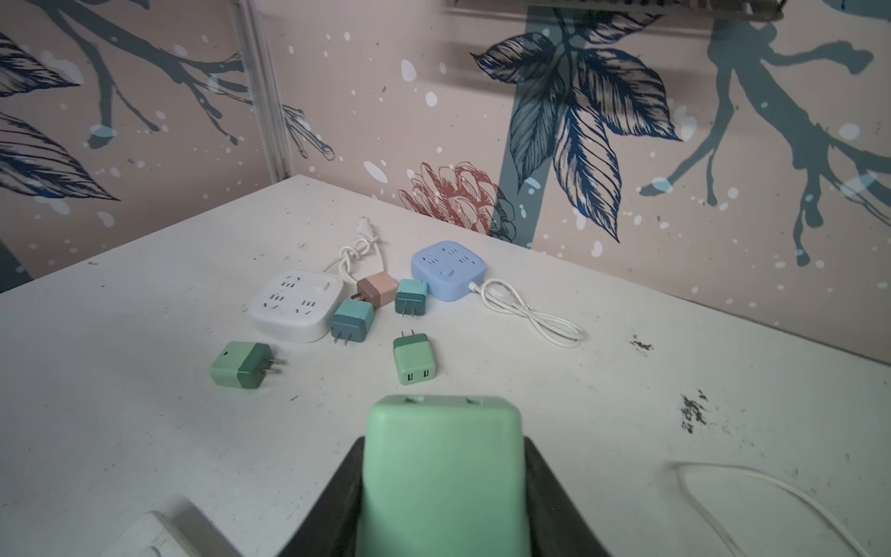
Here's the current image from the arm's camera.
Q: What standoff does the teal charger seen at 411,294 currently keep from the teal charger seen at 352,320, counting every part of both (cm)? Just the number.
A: 3.4
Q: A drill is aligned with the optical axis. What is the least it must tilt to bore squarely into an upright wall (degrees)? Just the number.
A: 38
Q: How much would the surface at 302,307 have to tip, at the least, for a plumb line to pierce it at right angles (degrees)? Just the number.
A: 0
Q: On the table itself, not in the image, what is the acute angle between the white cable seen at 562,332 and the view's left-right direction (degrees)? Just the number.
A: 34
